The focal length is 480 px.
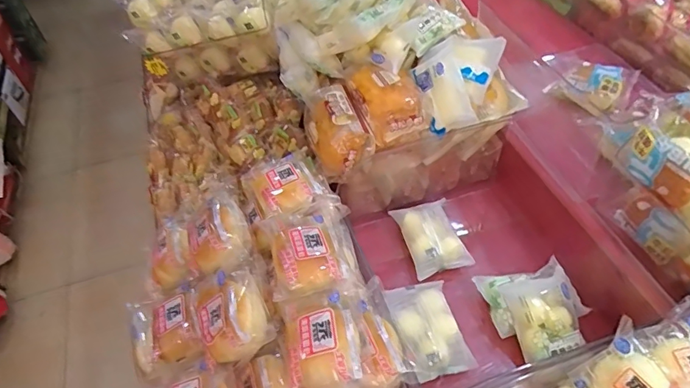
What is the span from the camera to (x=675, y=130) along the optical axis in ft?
1.764

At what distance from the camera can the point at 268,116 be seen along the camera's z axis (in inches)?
32.45

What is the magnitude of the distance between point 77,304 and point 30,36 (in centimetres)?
151.3

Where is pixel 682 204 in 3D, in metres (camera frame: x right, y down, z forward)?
(0.354, 0.011, 0.509)

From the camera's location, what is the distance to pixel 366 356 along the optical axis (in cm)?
50.9

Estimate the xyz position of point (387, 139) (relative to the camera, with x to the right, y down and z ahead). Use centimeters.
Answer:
(6.1, -7.9, 68.6)

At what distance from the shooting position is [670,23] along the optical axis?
794 millimetres

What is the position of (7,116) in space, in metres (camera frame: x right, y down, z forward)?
(-1.476, -0.341, 2.038)

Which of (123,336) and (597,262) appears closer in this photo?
(597,262)

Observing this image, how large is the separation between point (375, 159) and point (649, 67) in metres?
0.549

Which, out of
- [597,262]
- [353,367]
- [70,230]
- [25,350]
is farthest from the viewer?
[70,230]

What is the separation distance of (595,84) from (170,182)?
2.360ft

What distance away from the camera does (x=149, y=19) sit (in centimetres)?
87.5

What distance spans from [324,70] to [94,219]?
164.3 cm

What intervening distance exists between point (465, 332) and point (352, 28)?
46.6 cm

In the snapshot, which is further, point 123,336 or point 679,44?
point 123,336

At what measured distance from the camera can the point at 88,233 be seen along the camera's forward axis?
192.9 cm

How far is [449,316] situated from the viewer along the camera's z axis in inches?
25.16

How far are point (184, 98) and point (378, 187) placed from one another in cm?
51.2

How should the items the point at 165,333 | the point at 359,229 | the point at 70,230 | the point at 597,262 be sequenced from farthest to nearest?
the point at 70,230 → the point at 359,229 → the point at 597,262 → the point at 165,333

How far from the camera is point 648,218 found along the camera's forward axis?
22.40 inches

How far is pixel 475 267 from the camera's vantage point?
2.323 ft

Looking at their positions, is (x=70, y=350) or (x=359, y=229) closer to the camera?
(x=359, y=229)
